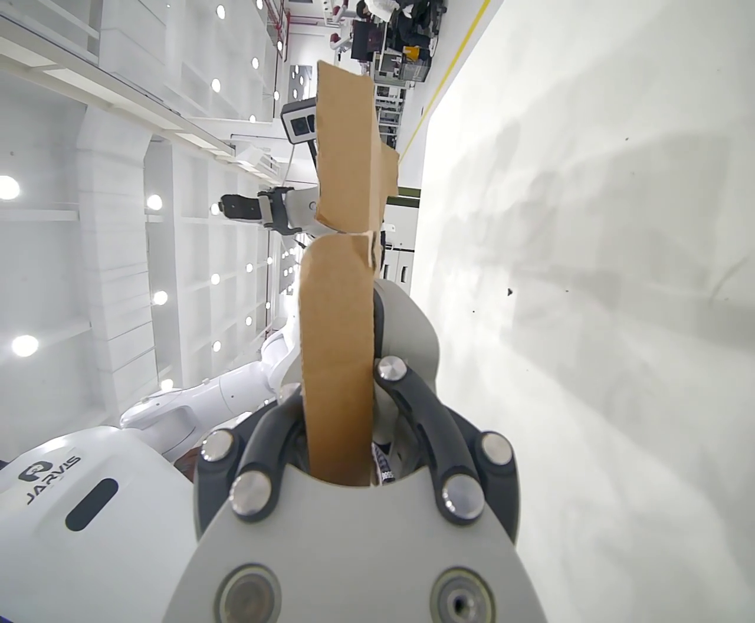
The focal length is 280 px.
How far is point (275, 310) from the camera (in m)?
7.223
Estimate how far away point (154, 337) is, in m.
4.580
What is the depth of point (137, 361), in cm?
413.9
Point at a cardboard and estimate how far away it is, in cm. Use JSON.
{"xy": [357, 169], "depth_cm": 9.1}
